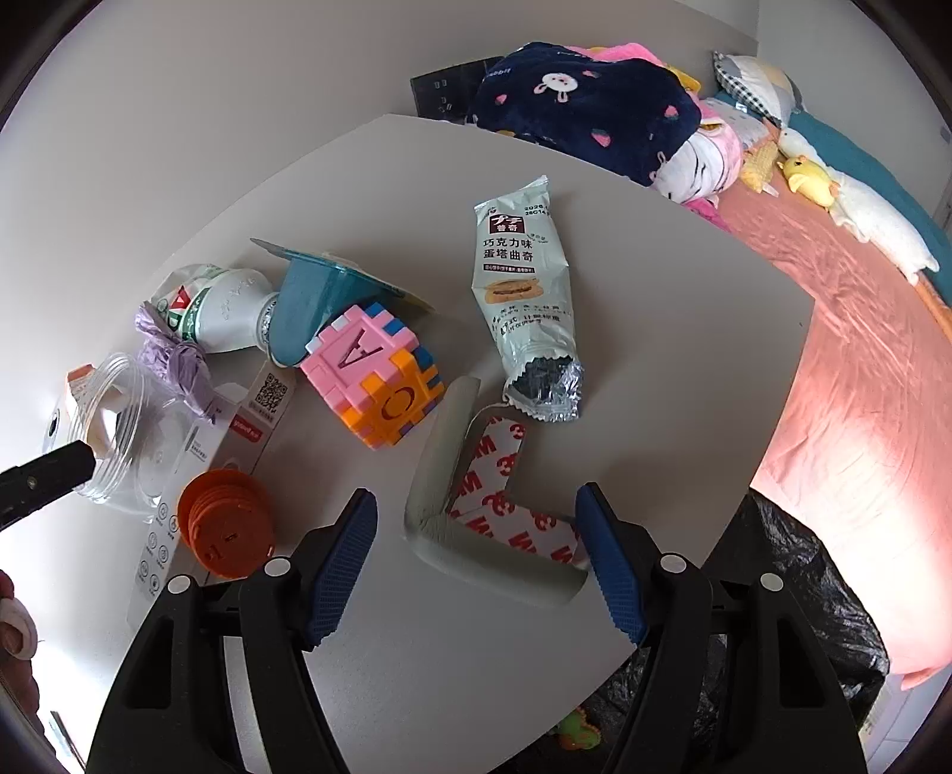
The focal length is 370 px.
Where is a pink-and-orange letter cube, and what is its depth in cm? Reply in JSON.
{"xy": [374, 374], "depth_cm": 12.1}
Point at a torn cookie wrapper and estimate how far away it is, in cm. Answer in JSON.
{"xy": [524, 297], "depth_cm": 14.3}
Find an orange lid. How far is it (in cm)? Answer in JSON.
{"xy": [229, 524], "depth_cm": 10.6}
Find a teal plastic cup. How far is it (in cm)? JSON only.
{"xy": [315, 303], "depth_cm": 13.6}
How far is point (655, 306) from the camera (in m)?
0.167
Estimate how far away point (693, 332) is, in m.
0.158
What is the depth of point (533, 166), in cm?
23.8
